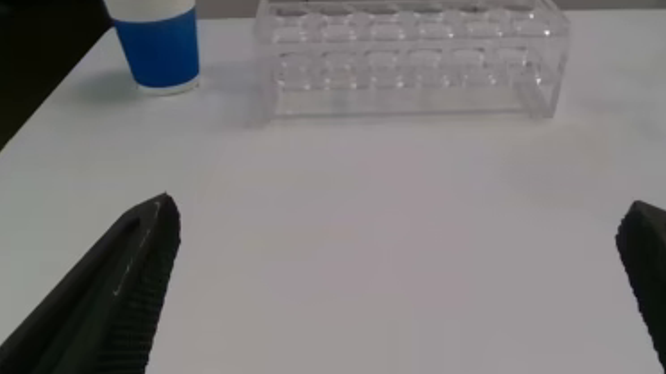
the spot at (x=221, y=9) camera distance = 51.0 in.
real distance the spot at (x=466, y=357) to the spot at (x=221, y=9) = 45.8 in.
the spot at (x=464, y=231) depth from viewpoint = 14.0 in.
the spot at (x=512, y=312) depth from viewpoint = 11.7 in.
the spot at (x=527, y=238) observed depth = 13.6 in.
